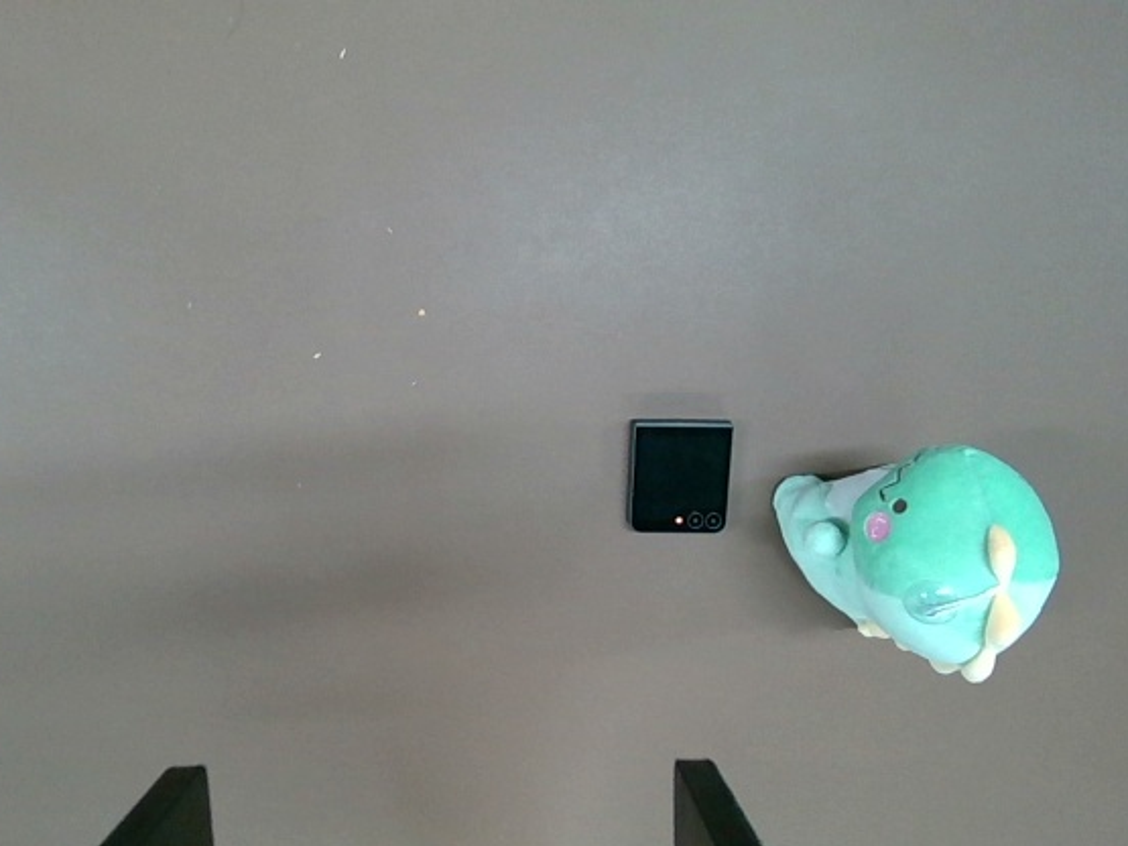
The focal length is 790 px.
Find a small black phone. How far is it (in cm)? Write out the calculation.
Location: (683, 474)
Endpoints: (679, 419), (679, 531)
Apparent size = 531 − 419 = 112 px
True size ≈ 8.4 cm
Distance from the camera = focal length × true size / apparent size = 790 × 8.4 / 112 = 59.2 cm
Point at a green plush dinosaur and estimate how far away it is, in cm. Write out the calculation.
Location: (927, 554)
Endpoints: (850, 476), (1028, 627)
Apparent size = √((1028 − 850)² + (627 − 476)²) = 233 px
True size ≈ 13.2 cm
Distance from the camera = focal length × true size / apparent size = 790 × 13.2 / 233 = 44.8 cm
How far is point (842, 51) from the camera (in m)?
0.520
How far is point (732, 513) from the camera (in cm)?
59.1
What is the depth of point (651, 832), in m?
0.650
